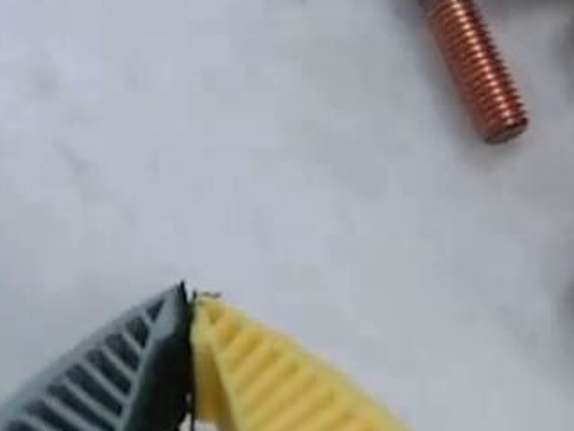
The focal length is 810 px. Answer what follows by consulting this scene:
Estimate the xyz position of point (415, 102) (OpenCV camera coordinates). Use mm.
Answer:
(26, -22, 161)

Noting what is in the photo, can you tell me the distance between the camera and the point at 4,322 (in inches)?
7.04

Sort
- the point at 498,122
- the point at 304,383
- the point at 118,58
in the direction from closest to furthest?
the point at 304,383
the point at 498,122
the point at 118,58

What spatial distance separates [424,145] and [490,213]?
1.8cm

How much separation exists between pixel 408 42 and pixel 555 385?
71mm

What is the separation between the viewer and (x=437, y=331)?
151mm

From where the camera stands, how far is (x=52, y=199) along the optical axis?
18.2 cm

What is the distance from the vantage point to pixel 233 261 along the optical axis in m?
0.165

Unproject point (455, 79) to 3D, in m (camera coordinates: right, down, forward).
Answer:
(0.032, -0.026, 0.155)

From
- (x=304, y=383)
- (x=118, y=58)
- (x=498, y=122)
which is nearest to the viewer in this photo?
(x=304, y=383)

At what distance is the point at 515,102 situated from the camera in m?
0.148

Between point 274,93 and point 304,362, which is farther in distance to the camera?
point 274,93

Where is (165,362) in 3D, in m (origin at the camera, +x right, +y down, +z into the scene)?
(-0.017, 0.020, 0.110)

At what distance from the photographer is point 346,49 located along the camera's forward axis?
16.8 cm

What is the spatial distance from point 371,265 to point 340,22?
0.052 m

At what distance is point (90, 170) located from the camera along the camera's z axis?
18.0cm

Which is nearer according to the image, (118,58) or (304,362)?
(304,362)

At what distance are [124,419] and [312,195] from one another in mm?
76

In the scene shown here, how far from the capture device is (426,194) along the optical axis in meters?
0.157

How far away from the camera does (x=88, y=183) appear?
0.179 meters

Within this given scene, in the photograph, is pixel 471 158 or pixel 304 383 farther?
pixel 471 158
